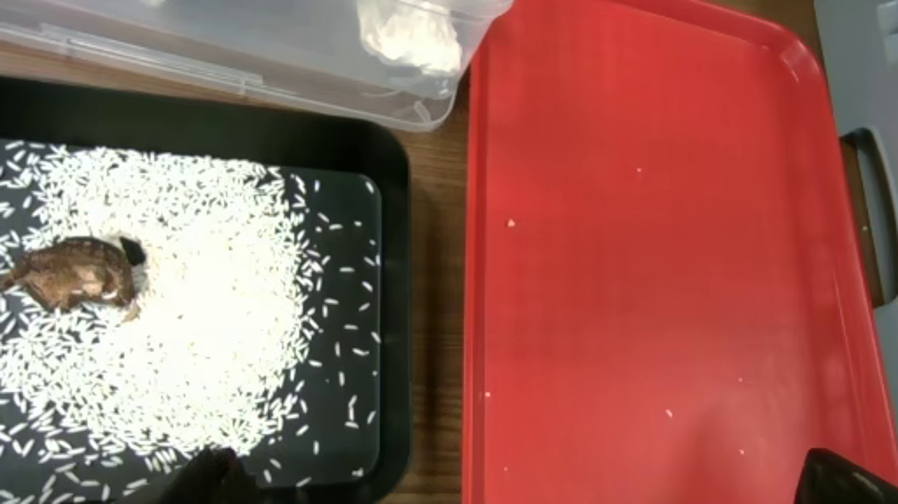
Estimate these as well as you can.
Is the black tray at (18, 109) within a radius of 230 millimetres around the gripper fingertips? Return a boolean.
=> False
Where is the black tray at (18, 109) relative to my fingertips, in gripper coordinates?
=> 228 millimetres to the left, 29 millimetres up, 189 millimetres forward
